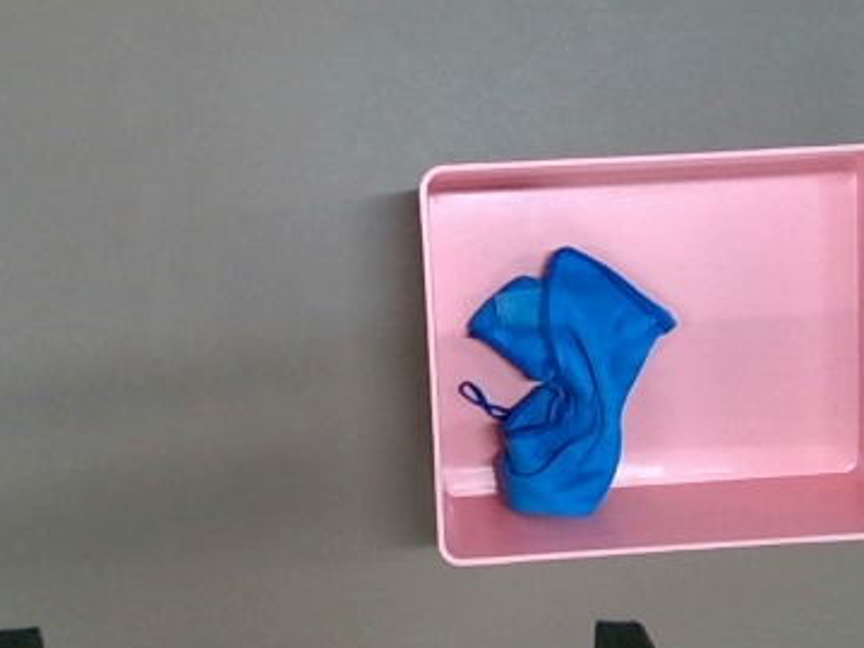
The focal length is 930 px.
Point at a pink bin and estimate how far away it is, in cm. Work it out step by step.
Pixel: (795, 409)
Edges: (689, 158), (710, 546)
Span in the image = sqrt((710 - 689)^2 + (546 - 158)^2) = 389 px
Actual span ≈ 25.2 cm
Depth = focal length * actual span / span in the image = 930 * 25.2 / 389 = 60.2 cm
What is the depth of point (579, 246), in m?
0.64
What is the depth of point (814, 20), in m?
0.63
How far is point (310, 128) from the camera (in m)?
0.63
